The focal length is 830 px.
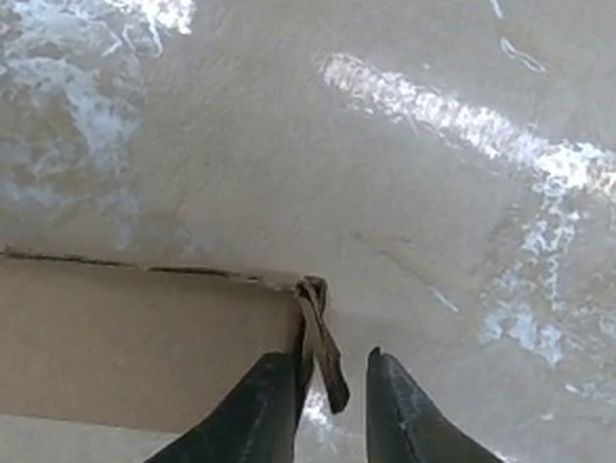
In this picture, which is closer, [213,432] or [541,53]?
[213,432]

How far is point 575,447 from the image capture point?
0.281m

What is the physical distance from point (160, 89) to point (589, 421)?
0.608ft

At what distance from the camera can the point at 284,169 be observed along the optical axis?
11.09 inches

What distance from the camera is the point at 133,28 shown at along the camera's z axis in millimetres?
282

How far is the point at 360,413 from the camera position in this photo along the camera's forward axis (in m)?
0.286

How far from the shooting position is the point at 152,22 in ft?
0.924

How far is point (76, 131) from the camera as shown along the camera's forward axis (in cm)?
28.6

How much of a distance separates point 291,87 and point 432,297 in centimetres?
8.5

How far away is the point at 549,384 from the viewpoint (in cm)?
28.0

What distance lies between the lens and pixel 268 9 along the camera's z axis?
10.96 inches

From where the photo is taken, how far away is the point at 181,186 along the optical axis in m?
0.285

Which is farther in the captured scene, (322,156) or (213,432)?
(322,156)

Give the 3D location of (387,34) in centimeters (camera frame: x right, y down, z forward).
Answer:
(2.7, -6.5, 27.6)

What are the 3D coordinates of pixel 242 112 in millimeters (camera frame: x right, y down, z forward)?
(-22, -40, 281)

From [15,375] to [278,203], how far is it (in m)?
0.111

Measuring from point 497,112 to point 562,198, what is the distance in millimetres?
36

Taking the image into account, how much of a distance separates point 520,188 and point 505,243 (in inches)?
0.74

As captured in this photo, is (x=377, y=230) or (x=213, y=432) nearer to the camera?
(x=213, y=432)

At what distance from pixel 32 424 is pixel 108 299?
0.179ft

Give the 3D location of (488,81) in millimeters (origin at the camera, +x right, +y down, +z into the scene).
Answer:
(60, -50, 275)
